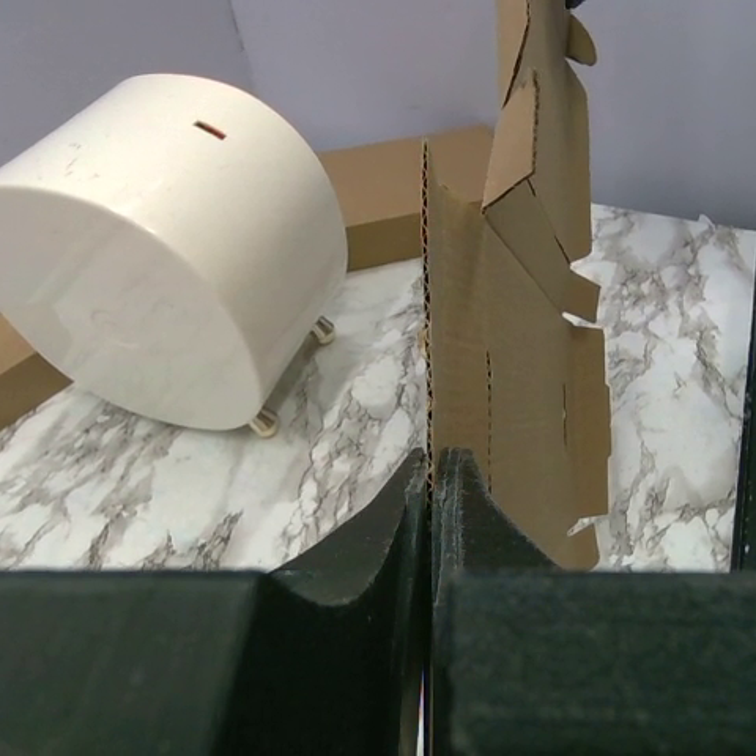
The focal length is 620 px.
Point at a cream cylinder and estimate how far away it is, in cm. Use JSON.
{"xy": [159, 244], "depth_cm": 37.7}
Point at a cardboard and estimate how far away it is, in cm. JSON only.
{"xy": [374, 177], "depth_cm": 74.1}
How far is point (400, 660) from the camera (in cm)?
6.7
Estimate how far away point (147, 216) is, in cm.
37.6
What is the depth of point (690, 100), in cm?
72.9
